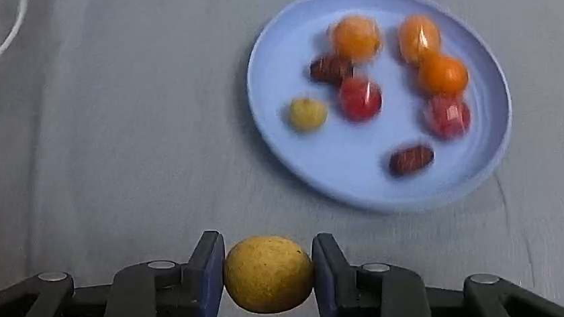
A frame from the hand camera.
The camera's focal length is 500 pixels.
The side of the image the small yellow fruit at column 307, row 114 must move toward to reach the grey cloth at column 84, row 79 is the left.
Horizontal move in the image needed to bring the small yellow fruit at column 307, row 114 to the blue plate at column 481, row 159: right.
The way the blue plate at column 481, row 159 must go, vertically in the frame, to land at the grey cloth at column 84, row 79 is up.
